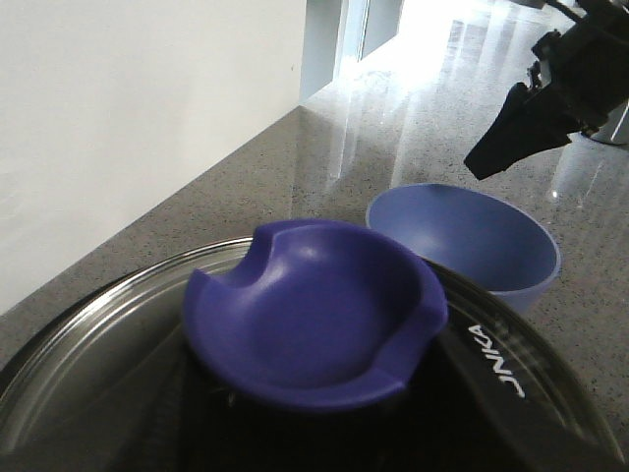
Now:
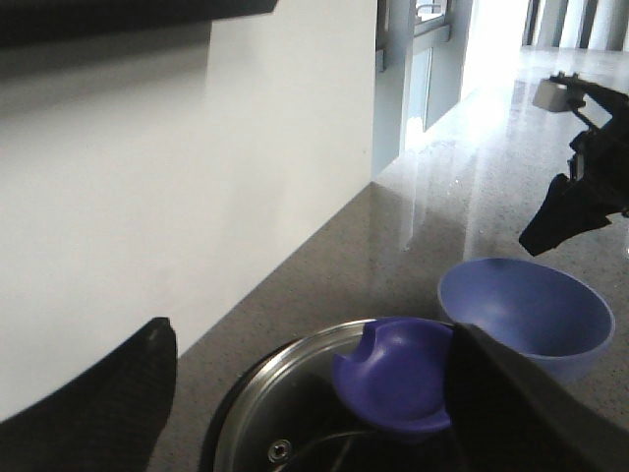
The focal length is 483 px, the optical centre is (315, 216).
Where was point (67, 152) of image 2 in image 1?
out of view
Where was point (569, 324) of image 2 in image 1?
[505, 259]
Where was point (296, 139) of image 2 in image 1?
[205, 30]
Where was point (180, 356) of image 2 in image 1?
[40, 288]
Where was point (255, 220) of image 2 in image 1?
[147, 126]
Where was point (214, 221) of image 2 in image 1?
[86, 118]
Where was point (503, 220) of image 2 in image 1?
[437, 153]
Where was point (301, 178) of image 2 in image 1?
[211, 83]
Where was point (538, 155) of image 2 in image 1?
[474, 92]
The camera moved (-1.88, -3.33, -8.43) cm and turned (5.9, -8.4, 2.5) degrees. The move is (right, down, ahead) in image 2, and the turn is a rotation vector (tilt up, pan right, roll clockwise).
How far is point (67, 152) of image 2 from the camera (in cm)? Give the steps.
Same point in image 1: out of view, so can't triangulate
Depth by eye: about 32.6 cm
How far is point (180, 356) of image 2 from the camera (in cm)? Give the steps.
Same point in image 1: (40, 288)
Lens distortion: small
Corrected for the turn = (40, 288) rotated by (-5.9, 8.4, -2.5) degrees = (127, 343)
Parallax in x = 127 - 180 = -53 px
Pixels from centre = 127 - 315 = -188 px
Depth = (focal length * move right - pixels from centre * move ahead) / parallax = (483 * (-1.88) - (-188) * (-8.43)) / (-53) = (-908.04 - 1584.84) / (-53) = -2492.88 / (-53) = 47.0 cm
